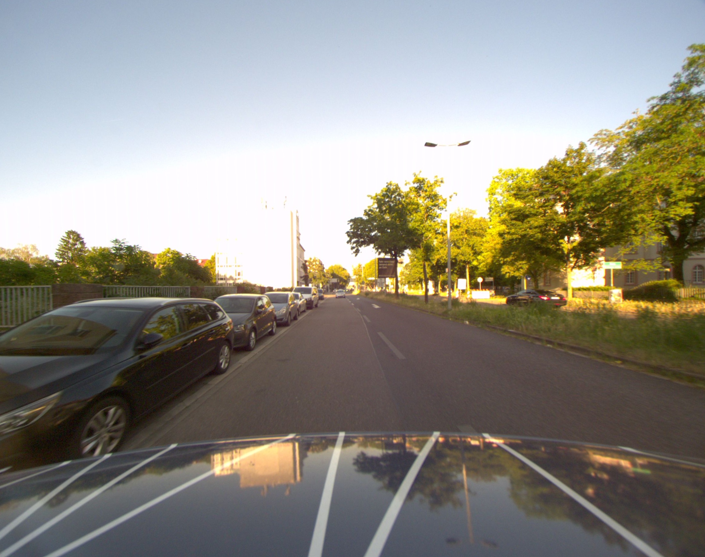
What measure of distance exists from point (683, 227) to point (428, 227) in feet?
85.1

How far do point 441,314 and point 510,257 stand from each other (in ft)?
61.1

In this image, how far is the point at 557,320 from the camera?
798 cm

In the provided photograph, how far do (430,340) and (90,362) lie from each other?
25.4ft

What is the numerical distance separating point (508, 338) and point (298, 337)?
6552 millimetres

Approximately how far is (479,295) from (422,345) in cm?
3404

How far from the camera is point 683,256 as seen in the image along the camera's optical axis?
101 feet

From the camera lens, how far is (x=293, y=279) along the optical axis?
71854mm

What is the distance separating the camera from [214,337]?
489 cm

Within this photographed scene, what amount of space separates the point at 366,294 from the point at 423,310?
3278 cm

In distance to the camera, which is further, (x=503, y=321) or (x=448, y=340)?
(x=503, y=321)

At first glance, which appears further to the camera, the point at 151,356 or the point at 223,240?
the point at 223,240

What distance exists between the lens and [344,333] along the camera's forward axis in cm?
1019

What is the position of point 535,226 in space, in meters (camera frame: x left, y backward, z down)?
(-14.17, -22.57, -4.02)

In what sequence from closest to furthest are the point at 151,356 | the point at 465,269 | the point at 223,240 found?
the point at 151,356, the point at 465,269, the point at 223,240

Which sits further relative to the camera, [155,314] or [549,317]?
[549,317]

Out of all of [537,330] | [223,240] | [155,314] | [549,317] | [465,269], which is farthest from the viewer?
[223,240]

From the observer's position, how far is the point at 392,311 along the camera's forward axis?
18.8m

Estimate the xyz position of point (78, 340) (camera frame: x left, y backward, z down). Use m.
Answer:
(3.92, -3.80, 0.89)

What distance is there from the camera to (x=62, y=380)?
7.92 ft

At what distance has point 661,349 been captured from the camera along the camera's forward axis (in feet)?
15.9

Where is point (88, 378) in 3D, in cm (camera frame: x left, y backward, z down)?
(246, -246, 93)

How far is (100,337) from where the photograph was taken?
148 inches
